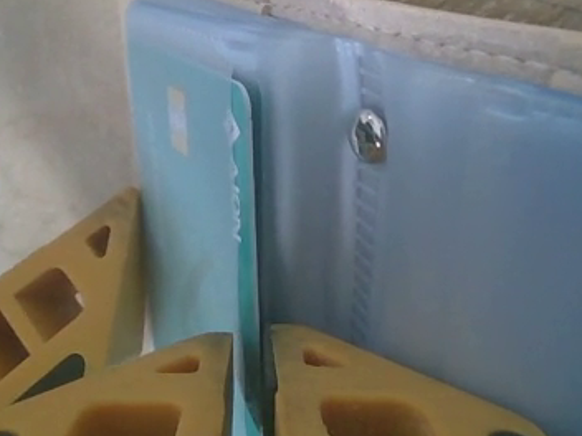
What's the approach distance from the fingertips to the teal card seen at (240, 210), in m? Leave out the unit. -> 0.009
